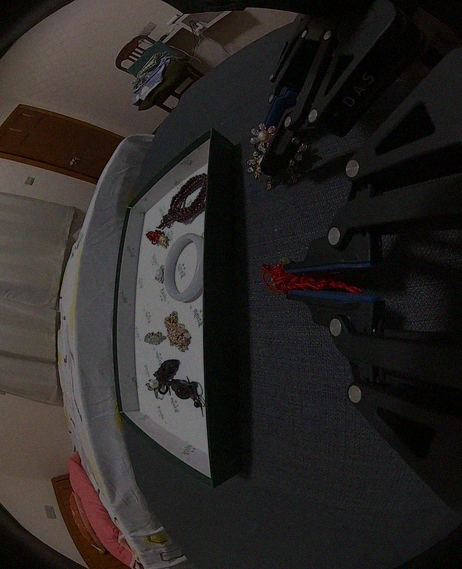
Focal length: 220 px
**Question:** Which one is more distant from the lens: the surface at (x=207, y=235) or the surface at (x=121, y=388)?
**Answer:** The surface at (x=121, y=388)

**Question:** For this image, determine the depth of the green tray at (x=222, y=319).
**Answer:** 0.151m

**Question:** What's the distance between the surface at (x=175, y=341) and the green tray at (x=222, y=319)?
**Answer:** 0.077m

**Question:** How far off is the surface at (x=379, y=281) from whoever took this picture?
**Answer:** 0.103m

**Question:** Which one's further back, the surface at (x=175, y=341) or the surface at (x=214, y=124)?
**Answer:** The surface at (x=214, y=124)

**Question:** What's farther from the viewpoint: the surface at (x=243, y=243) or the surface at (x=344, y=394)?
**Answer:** The surface at (x=243, y=243)

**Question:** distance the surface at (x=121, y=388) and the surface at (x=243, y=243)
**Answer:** 0.269m

